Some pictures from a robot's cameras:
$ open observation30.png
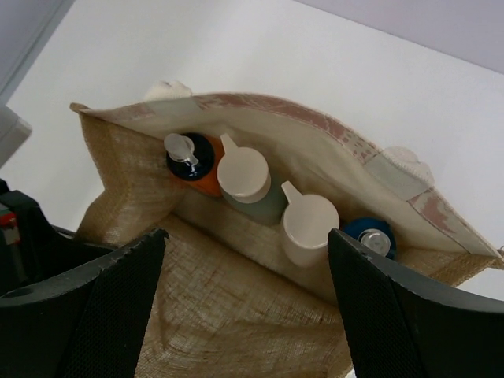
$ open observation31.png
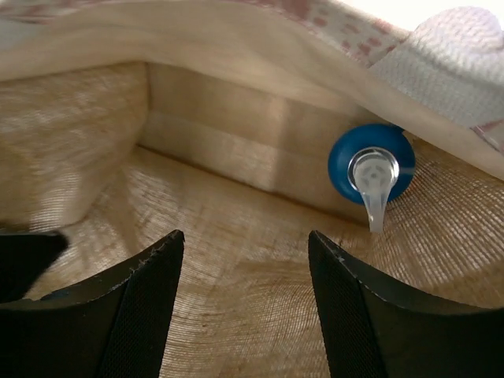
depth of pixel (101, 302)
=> 2.7 inches
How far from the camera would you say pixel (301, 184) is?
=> 13.5 inches
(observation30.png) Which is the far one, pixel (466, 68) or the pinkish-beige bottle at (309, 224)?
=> Pixel (466, 68)
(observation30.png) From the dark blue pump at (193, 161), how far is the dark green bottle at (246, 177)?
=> 3.1 inches
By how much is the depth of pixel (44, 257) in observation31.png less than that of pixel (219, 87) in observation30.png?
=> 12.7 inches
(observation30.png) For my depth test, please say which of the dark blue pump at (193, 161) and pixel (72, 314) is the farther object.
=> The dark blue pump at (193, 161)
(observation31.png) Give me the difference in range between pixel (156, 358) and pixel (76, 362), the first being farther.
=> 1.7 inches
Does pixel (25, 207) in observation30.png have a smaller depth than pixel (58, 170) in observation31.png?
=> Yes
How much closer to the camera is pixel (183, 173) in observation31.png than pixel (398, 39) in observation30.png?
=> 5.0 inches
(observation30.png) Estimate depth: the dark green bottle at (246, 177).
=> 11.2 inches
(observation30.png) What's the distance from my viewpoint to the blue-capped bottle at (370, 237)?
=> 10.6 inches
